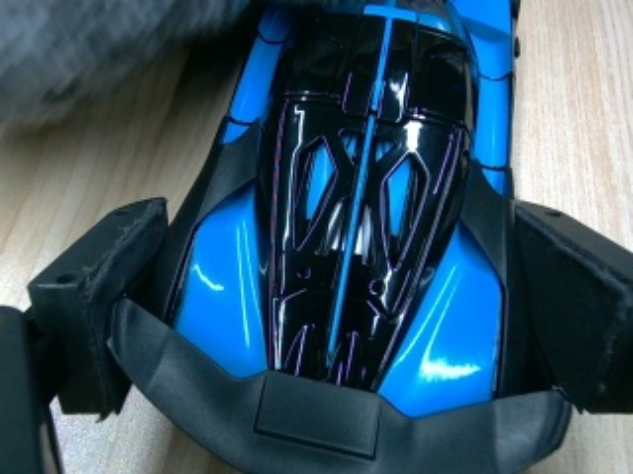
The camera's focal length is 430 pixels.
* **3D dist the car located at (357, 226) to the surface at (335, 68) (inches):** 1.3
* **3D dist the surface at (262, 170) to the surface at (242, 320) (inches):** 1.1
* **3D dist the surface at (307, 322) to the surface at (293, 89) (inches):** 1.8
